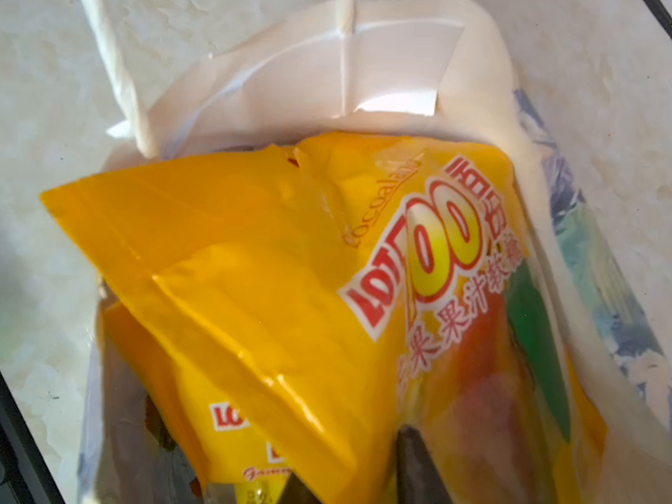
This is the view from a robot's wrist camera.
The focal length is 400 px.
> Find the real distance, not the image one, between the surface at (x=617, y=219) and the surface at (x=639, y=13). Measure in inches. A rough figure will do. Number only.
9
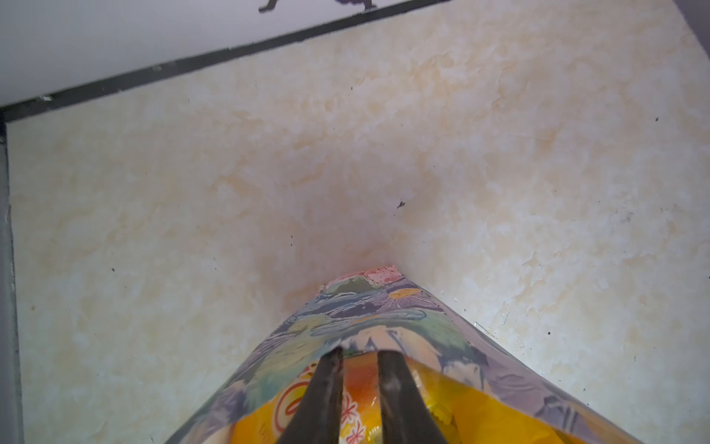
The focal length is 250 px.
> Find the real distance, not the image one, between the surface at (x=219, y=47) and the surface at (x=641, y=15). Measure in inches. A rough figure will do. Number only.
29
